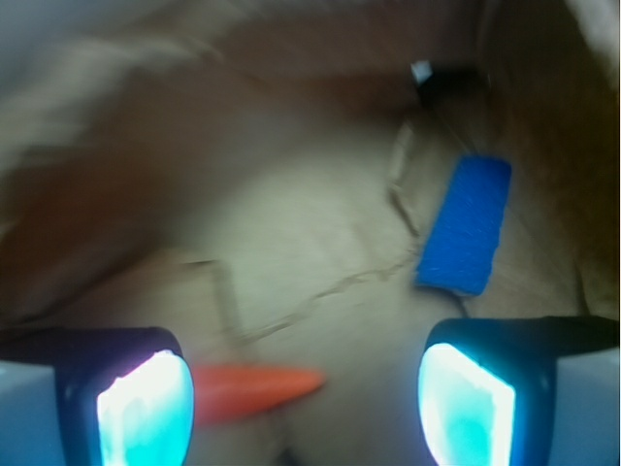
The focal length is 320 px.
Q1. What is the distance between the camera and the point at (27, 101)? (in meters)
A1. 0.080

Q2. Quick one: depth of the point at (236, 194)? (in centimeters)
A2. 17.7

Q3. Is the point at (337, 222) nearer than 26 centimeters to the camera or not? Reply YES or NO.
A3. YES.

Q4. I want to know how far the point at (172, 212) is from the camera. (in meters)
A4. 0.170

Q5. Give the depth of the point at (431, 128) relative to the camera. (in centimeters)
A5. 17.8

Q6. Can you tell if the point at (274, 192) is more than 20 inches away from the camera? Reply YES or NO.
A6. NO.

